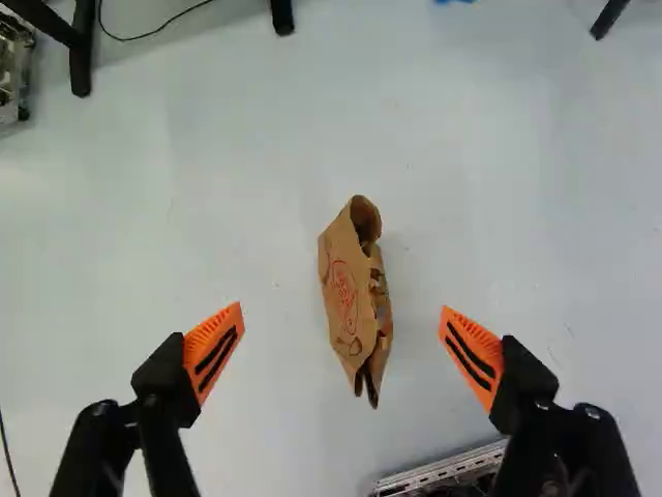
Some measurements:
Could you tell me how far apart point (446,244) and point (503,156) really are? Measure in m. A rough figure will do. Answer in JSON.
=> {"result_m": 0.31}
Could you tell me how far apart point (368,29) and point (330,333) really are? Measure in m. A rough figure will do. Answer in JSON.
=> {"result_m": 0.99}
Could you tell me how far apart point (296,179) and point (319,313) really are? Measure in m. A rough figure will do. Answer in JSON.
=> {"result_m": 0.44}
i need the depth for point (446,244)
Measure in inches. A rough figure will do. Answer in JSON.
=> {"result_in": 29}
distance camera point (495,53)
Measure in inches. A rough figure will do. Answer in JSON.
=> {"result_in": 29}
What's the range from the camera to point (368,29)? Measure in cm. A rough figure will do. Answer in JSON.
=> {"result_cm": 80}
